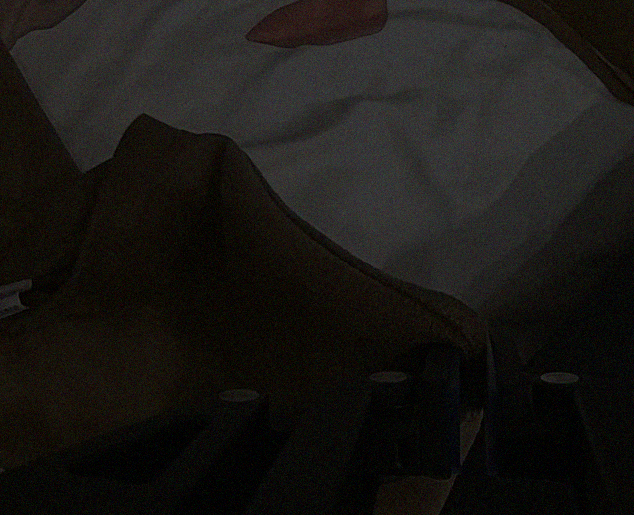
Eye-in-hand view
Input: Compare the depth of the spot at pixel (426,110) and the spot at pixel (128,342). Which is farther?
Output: spot at pixel (426,110)
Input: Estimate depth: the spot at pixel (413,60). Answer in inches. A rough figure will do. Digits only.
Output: 15
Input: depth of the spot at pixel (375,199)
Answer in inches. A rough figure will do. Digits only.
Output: 13
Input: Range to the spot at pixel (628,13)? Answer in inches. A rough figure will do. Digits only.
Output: 15
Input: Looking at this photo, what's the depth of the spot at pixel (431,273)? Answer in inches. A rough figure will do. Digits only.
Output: 13
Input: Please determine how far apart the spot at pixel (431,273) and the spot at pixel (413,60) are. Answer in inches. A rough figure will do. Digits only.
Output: 5
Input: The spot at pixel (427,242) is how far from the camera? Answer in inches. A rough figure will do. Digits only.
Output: 13
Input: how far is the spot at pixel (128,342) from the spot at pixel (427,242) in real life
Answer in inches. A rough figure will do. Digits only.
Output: 6
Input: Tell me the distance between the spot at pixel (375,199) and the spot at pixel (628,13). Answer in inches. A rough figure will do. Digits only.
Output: 8
